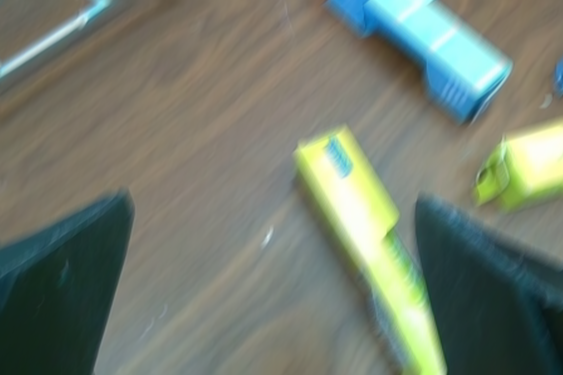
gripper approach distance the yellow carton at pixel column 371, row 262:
3.4 centimeters
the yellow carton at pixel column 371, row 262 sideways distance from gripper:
4.6 centimeters right
